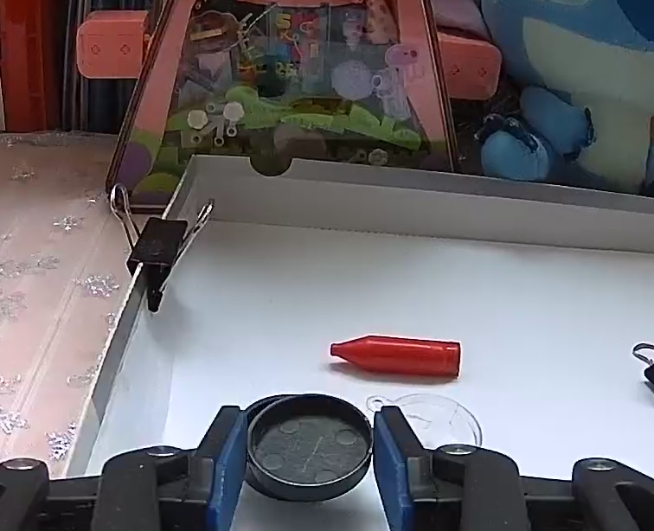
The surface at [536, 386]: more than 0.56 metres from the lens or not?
nope
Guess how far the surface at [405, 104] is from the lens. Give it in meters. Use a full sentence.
From the viewpoint of this photo, the surface at [405, 104] is 0.320 metres away.
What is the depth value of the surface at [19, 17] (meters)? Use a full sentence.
Along the camera's viewing axis, the surface at [19, 17] is 0.343 metres out.
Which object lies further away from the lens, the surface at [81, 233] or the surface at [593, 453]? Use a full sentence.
In terms of distance to the camera, between the surface at [81, 233] and the surface at [593, 453] the larger belongs to the surface at [81, 233].
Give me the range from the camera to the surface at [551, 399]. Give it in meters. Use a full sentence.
From the viewpoint of this photo, the surface at [551, 399] is 0.223 metres away.
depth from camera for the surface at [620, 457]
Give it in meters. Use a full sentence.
The camera sees the surface at [620, 457] at a depth of 0.200 metres.
